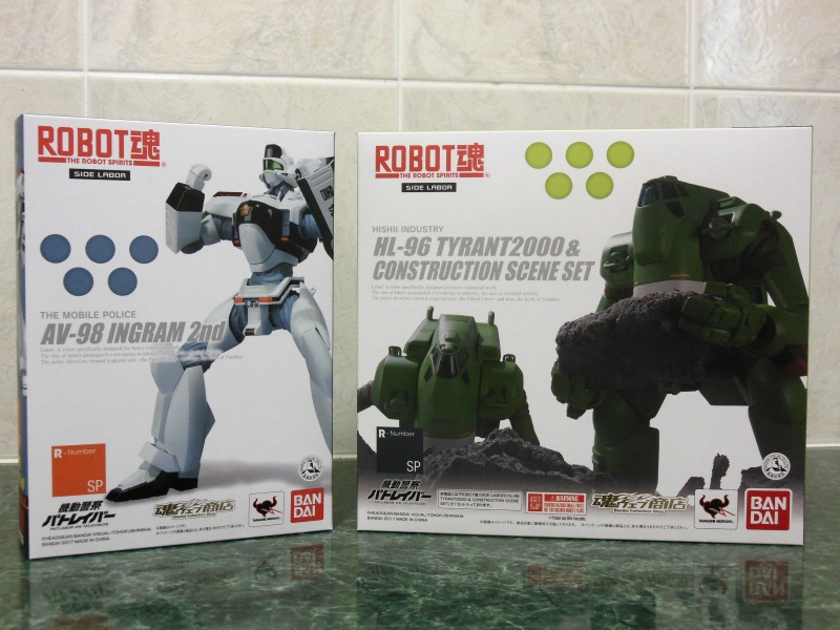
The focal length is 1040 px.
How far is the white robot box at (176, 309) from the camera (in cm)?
49.9
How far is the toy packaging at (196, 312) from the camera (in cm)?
49.9
